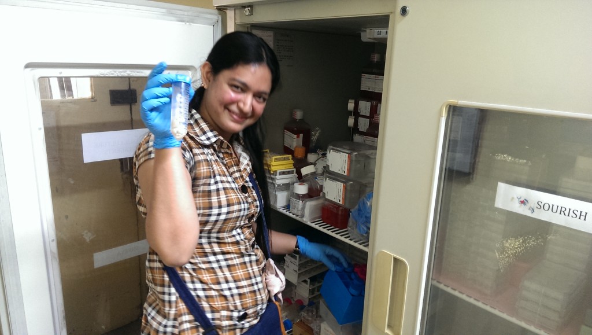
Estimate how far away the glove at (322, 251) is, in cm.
124.0
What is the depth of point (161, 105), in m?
0.74
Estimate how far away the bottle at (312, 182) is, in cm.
135.0
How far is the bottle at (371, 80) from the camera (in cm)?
150.5
